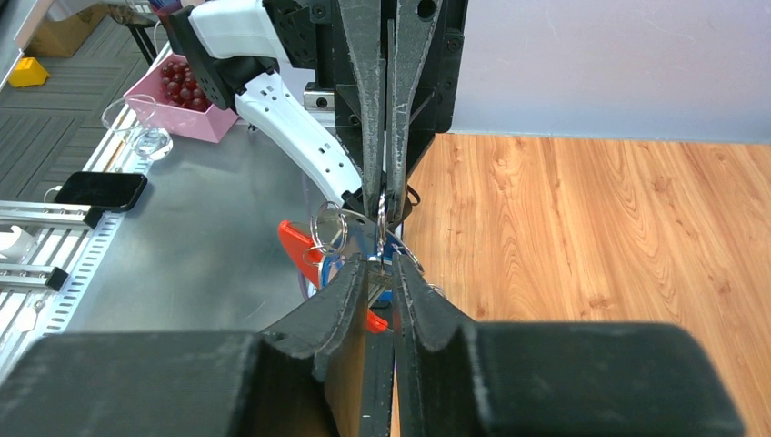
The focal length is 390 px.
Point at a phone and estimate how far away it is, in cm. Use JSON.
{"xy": [108, 191], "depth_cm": 66.5}
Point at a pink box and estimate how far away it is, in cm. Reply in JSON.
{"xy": [196, 125], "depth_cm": 70.4}
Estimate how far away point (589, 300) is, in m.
0.548
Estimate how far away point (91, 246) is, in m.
0.622
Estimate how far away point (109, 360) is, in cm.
3.3
